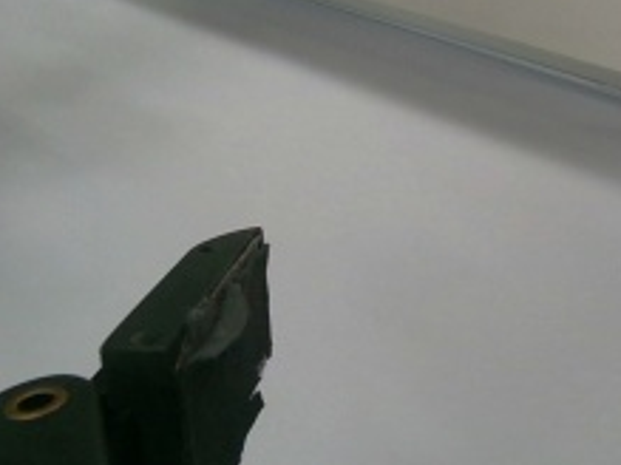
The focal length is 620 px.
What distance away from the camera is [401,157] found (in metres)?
0.28

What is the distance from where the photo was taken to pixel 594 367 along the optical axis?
20.3 centimetres

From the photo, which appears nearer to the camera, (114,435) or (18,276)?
(114,435)

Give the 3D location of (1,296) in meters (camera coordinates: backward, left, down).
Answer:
(-0.320, 0.145, 0.031)

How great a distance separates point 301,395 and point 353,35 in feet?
0.67

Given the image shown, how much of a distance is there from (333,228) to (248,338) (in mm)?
186

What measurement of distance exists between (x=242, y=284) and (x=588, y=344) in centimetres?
16.2

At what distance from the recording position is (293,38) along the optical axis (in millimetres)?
357

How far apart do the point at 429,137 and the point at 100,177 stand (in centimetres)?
17.5

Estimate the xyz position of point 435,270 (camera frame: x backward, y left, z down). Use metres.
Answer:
(-0.246, -0.051, 0.016)

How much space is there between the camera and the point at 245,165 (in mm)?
315

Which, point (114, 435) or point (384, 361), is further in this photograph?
point (384, 361)

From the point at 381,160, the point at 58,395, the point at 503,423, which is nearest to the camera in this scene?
the point at 58,395

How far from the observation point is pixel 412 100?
30.1cm

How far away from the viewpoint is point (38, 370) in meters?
0.29

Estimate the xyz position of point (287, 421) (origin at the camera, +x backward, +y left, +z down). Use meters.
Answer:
(-0.233, 0.008, 0.070)

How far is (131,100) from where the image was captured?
1.221ft

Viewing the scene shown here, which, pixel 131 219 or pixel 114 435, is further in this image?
pixel 131 219

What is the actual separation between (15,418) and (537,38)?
0.27m

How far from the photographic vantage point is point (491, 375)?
0.21 meters

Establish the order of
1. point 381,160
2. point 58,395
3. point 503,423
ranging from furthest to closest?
point 381,160
point 503,423
point 58,395

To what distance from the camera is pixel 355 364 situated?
23.6cm

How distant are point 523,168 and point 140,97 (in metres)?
0.22
